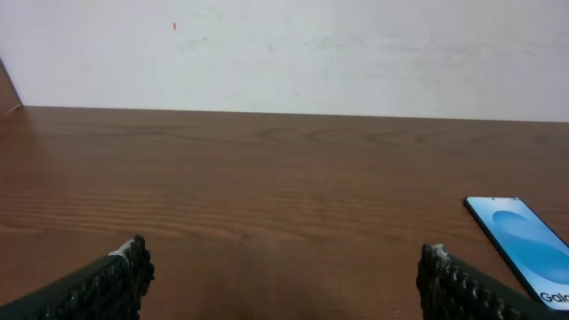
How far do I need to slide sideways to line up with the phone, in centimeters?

right by 26.3

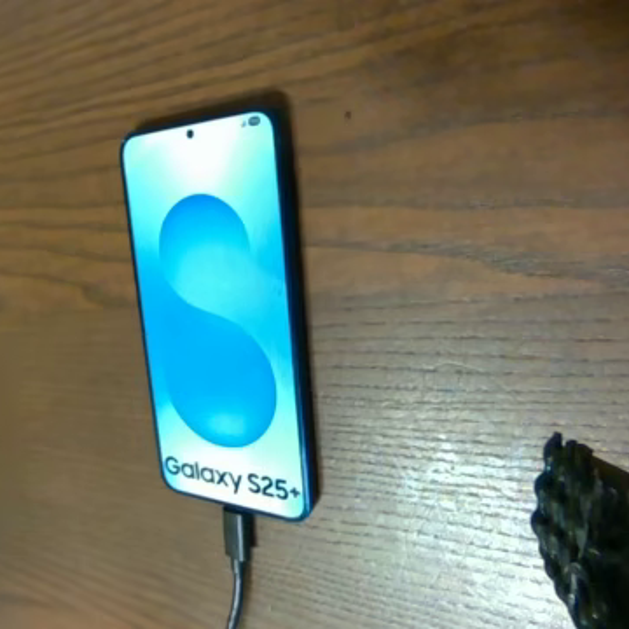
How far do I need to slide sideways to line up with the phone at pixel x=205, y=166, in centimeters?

left by 1.3

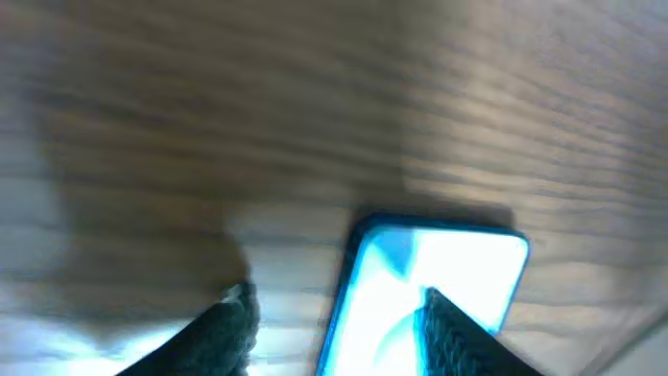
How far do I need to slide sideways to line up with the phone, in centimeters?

right by 2.5

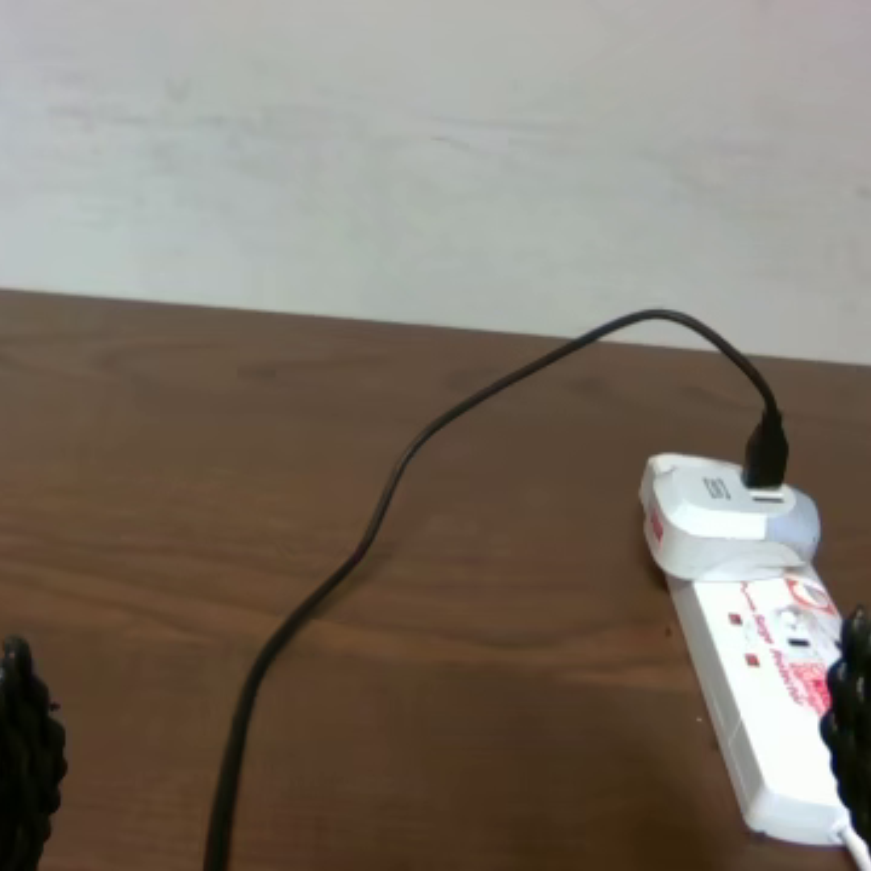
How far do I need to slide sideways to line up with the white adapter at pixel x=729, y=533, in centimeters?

right by 12.6

